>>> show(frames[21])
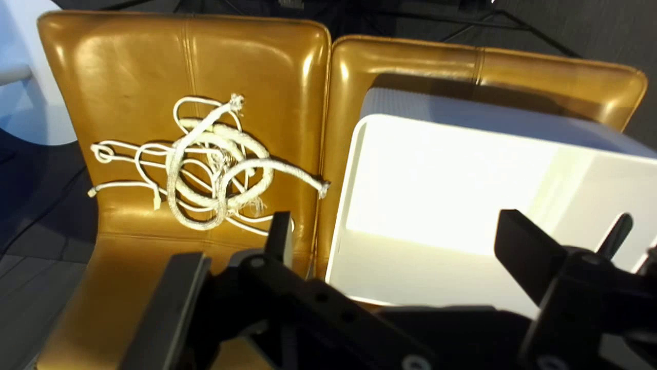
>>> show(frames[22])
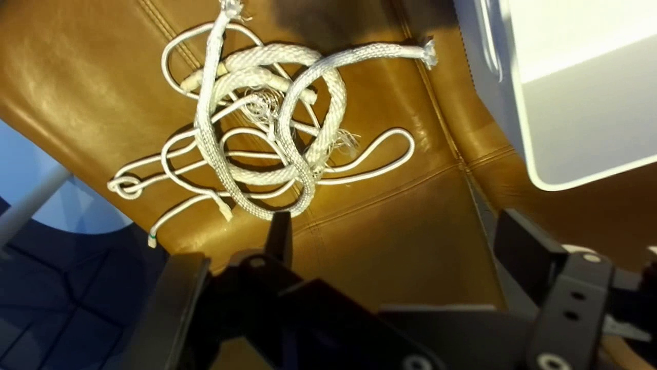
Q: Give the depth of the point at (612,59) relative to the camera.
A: 15.0 in.
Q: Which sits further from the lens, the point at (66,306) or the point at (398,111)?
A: The point at (66,306).
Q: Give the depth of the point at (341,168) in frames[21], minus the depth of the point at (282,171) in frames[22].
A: 6.2 in.
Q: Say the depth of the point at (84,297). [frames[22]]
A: 65.2 in.
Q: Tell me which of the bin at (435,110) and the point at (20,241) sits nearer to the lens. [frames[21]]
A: The bin at (435,110).
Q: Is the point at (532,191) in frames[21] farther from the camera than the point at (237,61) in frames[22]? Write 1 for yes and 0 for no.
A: 1
